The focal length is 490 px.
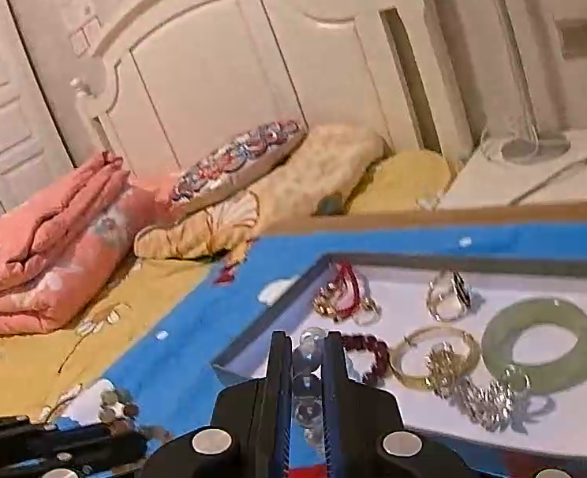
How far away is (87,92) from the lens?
1.91 meters

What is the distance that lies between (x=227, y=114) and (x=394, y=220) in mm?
1054

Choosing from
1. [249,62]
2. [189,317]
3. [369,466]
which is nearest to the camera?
[369,466]

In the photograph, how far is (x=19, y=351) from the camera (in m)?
1.05

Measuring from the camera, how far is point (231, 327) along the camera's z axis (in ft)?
1.57

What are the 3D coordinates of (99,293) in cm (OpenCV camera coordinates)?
(-50.2, 14.2, 119.0)

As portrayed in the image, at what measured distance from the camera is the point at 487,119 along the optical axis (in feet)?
3.54

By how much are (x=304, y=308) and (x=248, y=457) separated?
37.3 centimetres

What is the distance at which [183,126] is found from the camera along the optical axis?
5.357 ft

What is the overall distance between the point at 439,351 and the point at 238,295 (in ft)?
0.85

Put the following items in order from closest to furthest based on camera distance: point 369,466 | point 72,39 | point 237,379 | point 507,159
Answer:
point 369,466 < point 237,379 < point 507,159 < point 72,39

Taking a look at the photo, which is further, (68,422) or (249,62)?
(249,62)

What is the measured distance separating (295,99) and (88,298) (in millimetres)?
766

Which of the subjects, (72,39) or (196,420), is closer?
(196,420)

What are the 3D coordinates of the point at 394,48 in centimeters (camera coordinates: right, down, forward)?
(23.9, -45.0, 107.6)

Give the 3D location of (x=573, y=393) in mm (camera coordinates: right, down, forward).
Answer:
(171, 96, 253)

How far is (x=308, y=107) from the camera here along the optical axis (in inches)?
51.51

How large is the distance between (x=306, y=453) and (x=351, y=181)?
0.84 metres

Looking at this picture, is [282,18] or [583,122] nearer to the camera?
[583,122]

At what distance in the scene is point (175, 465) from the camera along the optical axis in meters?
0.07

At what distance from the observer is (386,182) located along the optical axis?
107.3 cm

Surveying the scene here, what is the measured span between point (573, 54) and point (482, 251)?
0.75 meters

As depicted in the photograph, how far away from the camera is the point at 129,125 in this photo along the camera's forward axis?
1.81 metres
